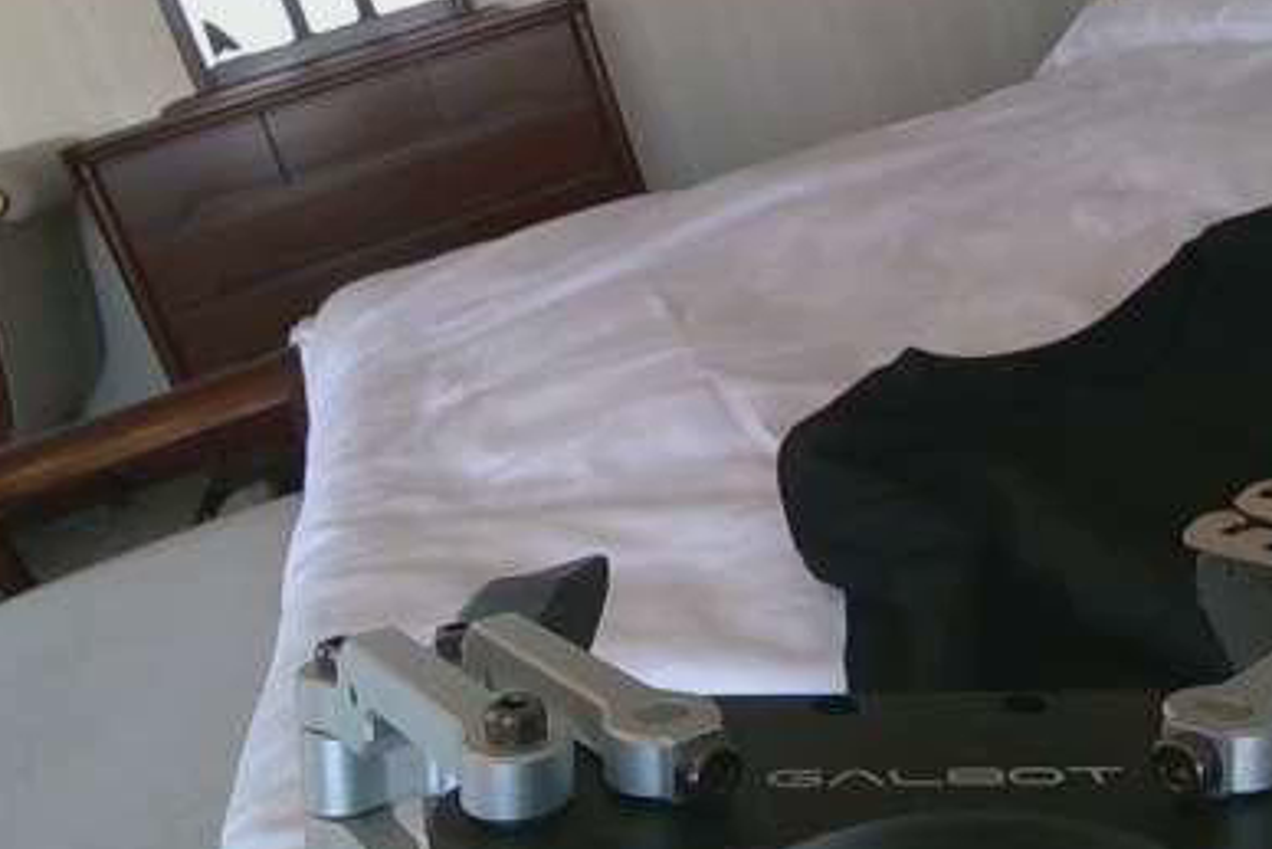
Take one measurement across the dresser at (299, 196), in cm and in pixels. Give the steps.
Real size ≈ 113.9 cm
Endpoints: (121, 269), (604, 73)
Size in the image = √((604 − 121)² + (269 − 73)²) = 521 px
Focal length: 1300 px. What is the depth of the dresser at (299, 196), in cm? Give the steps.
Depth = focal length × real size / size in the image = 1300 × 113.9 / 521 = 284.2 cm
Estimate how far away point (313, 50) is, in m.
3.23
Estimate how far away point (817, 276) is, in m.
1.04
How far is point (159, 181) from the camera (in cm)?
279.0
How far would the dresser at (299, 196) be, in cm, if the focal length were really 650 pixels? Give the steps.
Depth = focal length × real size / size in the image = 650 × 113.9 / 521 = 142.1 cm
